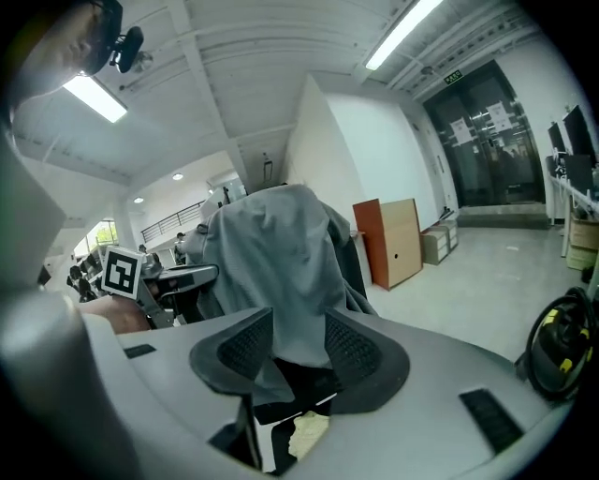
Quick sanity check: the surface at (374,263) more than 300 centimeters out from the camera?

no

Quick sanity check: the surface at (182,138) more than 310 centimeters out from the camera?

no

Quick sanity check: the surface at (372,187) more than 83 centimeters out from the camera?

yes

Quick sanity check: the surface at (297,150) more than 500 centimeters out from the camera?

no

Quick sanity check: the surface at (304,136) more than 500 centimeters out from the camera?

no

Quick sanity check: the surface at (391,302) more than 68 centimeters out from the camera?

yes

